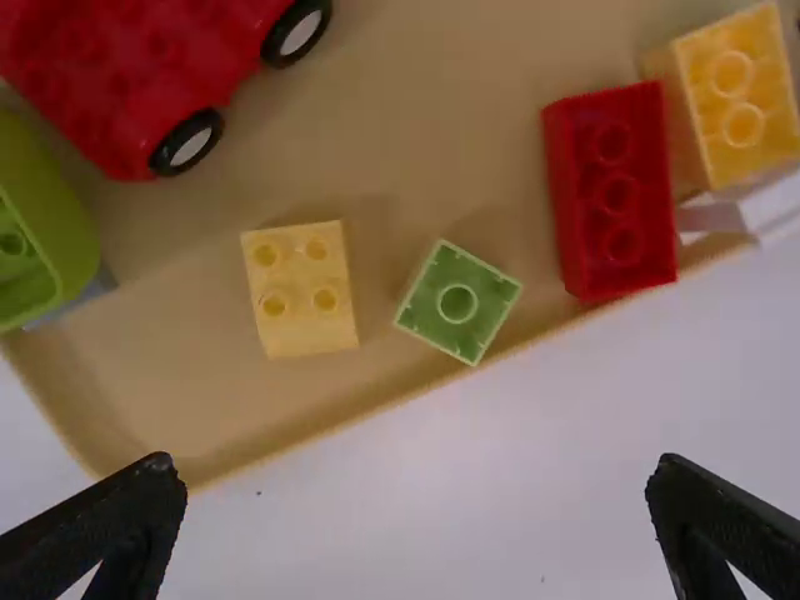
- how long is the red block located at (614,193)
[A] 0.020 m
[B] 0.124 m
[C] 0.067 m
[D] 0.036 m
- C
- Tell me how far it is between the pale yellow block located at (300,289) and the red block located at (614,193).
[A] 0.108 m
[B] 0.058 m
- A
- From this photo, how wide is the pale yellow block located at (300,289)?
[A] 0.017 m
[B] 0.033 m
[C] 0.129 m
[D] 0.065 m
- B
- From where this photo was taken, how far away is the brighter yellow block located at (738,94)?
[A] 0.075 m
[B] 0.152 m
- B
- What's the camera depth reading for the small green block located at (456,303)?
[A] 0.287 m
[B] 0.166 m
- B
